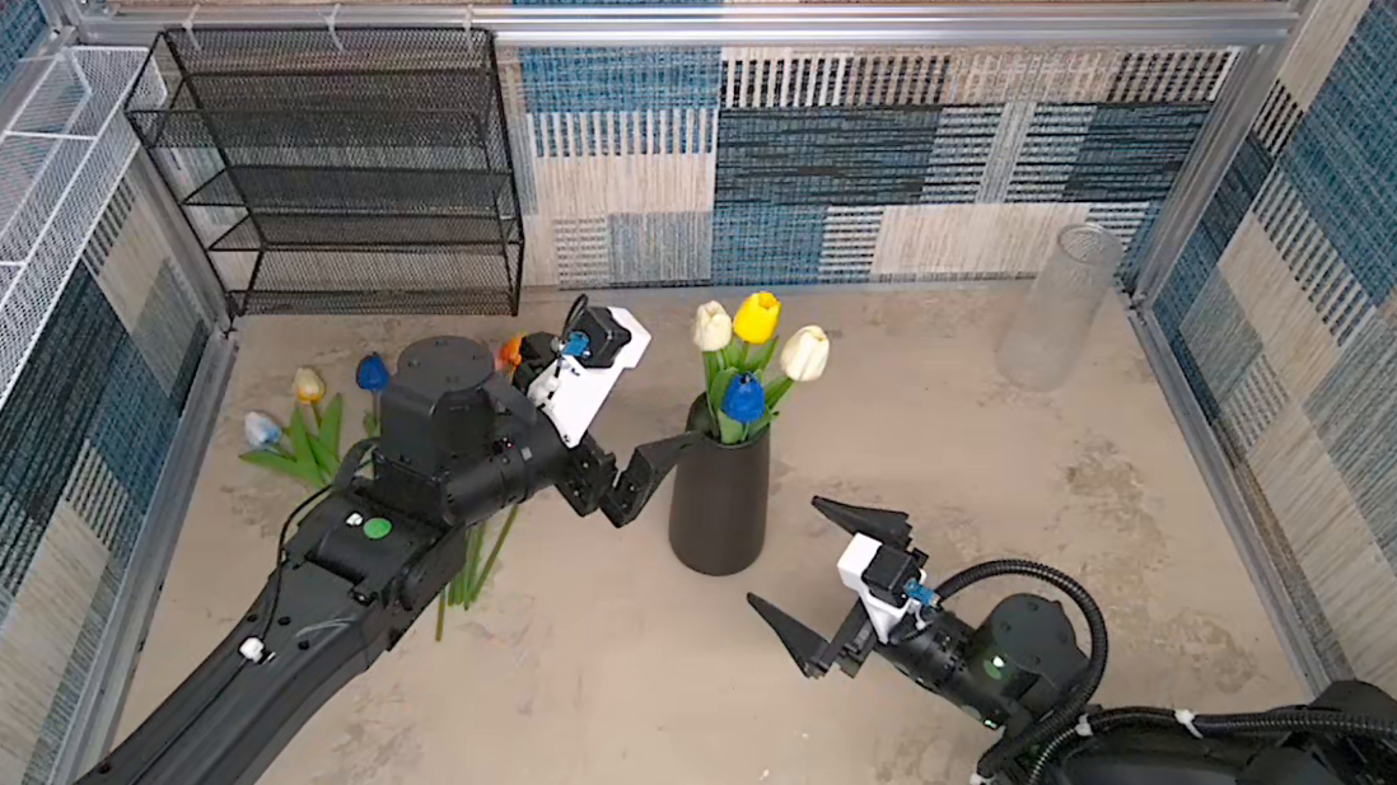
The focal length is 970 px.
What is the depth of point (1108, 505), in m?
1.04
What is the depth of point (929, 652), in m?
0.72
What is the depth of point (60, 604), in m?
0.92
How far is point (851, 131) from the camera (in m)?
1.12
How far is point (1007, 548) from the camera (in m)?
0.99
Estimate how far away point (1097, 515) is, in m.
1.03
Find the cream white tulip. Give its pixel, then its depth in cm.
(806, 355), 76.0 cm
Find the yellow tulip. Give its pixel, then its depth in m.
(757, 317), 0.789 m
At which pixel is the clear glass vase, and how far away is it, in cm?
(1052, 321), 106.0 cm
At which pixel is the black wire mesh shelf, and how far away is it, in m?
(328, 169), 1.128 m
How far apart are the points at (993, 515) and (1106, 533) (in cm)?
12.0
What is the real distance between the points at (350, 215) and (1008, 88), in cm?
78.3
